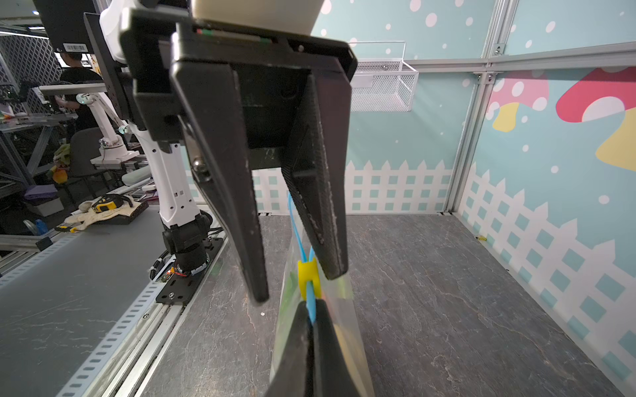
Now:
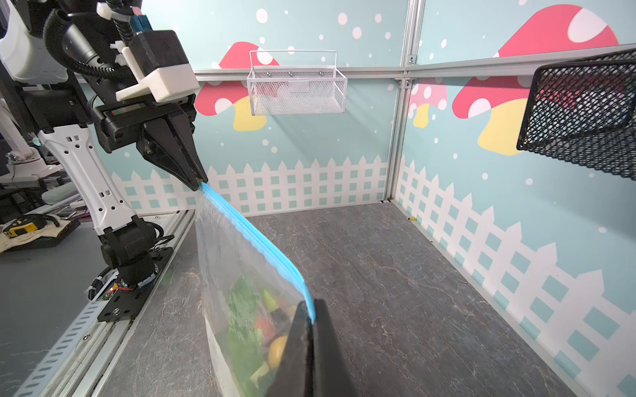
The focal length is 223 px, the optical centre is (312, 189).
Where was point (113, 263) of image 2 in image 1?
[171, 249]
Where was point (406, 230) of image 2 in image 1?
[474, 251]
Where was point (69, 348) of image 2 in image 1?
[132, 323]
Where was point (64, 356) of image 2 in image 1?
[127, 331]
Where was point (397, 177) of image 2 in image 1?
[464, 187]
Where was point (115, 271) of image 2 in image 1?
[173, 256]
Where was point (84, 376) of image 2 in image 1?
[141, 355]
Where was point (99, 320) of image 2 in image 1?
[157, 301]
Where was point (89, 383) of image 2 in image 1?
[145, 362]
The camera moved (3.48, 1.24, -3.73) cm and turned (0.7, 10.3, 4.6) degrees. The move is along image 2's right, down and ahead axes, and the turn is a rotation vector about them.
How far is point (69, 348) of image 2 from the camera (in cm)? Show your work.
Match in image 1: (132, 323)
Lens distortion: small, but non-square pixels can throw off triangulation
Depth by eye: about 39.5 cm
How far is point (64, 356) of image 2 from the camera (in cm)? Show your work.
Match in image 1: (127, 331)
Lens distortion: small, but non-square pixels can throw off triangulation
Depth by eye: about 38.4 cm
